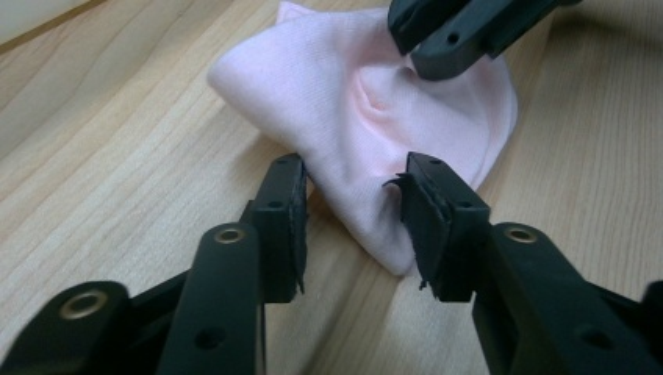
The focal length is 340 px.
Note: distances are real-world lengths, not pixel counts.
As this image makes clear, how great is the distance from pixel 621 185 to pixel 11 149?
0.722 feet

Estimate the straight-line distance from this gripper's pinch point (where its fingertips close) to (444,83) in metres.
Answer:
0.050

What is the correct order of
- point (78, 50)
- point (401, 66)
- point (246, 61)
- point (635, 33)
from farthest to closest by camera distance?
point (635, 33), point (78, 50), point (401, 66), point (246, 61)

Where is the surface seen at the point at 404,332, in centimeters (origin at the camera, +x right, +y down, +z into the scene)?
(2.1, 4.1, 9.7)

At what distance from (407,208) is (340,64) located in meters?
0.045

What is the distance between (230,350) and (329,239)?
67 mm

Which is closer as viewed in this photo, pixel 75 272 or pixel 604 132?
pixel 75 272

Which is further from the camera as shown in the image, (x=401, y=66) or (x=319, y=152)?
(x=401, y=66)

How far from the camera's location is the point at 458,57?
0.096 meters

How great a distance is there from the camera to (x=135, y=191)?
106mm

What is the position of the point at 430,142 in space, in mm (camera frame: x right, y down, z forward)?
(31, -14, 106)

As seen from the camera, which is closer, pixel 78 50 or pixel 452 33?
pixel 452 33

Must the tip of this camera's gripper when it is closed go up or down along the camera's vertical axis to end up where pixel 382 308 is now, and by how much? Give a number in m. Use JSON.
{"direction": "down", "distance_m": 0.034}

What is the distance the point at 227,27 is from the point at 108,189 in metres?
0.086

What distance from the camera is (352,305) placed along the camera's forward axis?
99mm

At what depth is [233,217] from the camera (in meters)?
0.106

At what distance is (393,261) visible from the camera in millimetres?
99

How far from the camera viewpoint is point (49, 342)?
0.044m

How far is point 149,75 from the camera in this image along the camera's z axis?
0.423 ft

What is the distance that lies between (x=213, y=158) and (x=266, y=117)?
38mm

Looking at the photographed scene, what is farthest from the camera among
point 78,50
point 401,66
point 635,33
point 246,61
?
point 635,33

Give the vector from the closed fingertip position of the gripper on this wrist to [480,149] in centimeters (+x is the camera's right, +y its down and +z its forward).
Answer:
(4.1, -1.5, 0.3)

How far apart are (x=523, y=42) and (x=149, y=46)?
176 mm

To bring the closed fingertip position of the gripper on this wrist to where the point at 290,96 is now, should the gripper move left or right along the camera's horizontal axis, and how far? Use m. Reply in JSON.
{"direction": "left", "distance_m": 0.021}

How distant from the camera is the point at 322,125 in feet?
0.290

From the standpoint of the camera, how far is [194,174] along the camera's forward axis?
0.367 feet

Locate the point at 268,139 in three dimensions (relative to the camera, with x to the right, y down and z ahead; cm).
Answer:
(-2.3, -1.7, 12.2)
